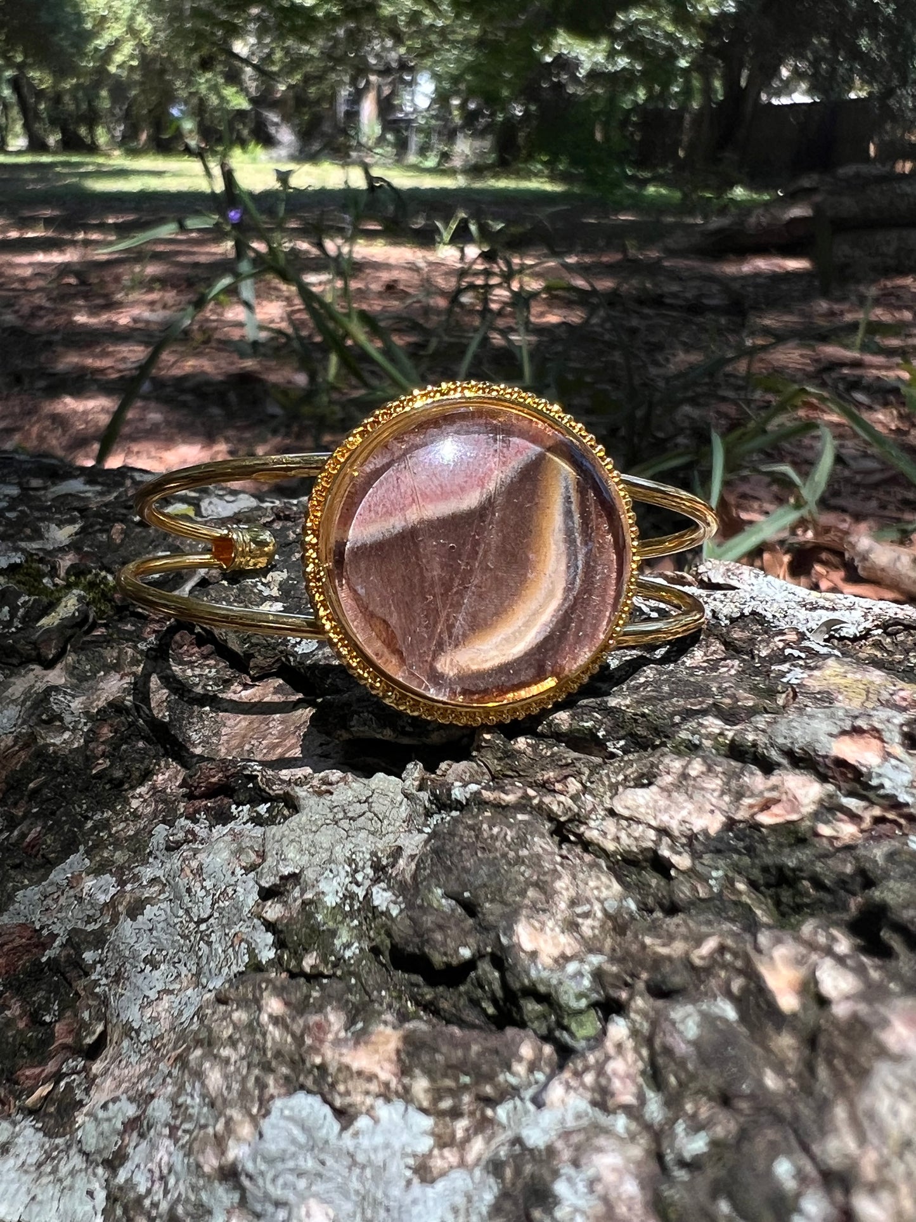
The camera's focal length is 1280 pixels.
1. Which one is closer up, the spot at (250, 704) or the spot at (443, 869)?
the spot at (443, 869)
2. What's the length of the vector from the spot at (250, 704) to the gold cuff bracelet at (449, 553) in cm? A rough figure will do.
3 centimetres
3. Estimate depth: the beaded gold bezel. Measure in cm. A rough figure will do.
13 centimetres
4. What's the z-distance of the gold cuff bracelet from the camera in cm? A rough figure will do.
13 centimetres
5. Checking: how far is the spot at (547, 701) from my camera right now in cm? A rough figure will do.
13 centimetres
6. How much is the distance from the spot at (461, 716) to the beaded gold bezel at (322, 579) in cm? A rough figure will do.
2 centimetres
